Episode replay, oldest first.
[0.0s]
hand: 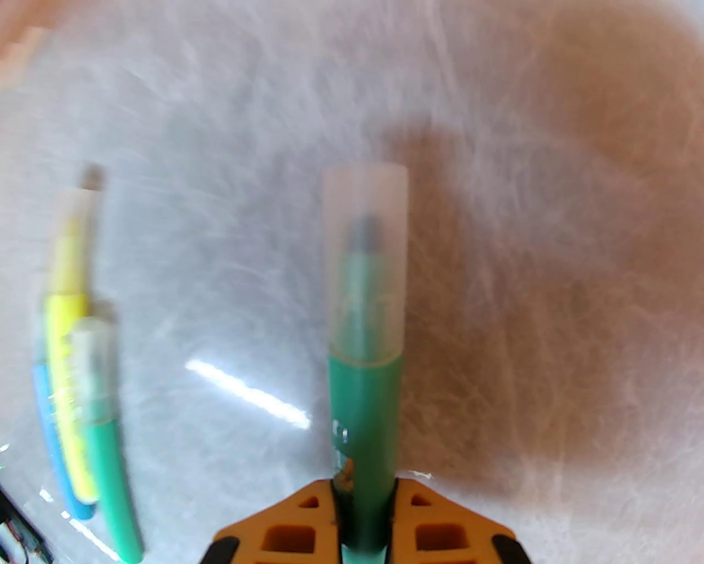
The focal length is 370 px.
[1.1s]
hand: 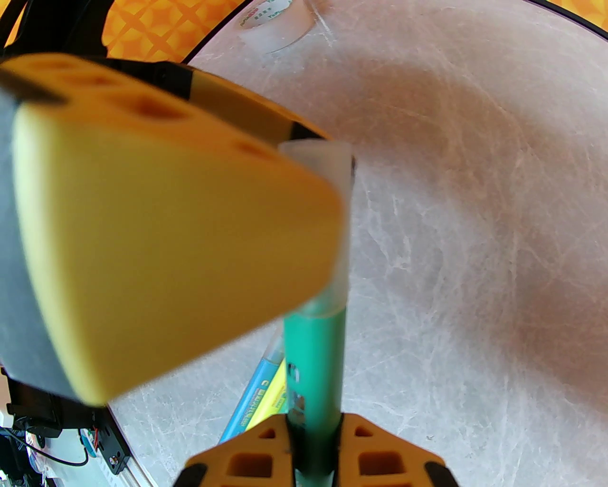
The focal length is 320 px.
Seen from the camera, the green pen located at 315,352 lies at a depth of 6.8 cm.
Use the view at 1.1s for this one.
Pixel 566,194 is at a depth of 15.8 cm.
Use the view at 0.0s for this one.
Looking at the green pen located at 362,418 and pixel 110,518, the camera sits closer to the green pen located at 362,418.
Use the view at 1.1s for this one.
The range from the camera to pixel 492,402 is 15.5 cm.
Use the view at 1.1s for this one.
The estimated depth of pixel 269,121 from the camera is 8.8 cm.
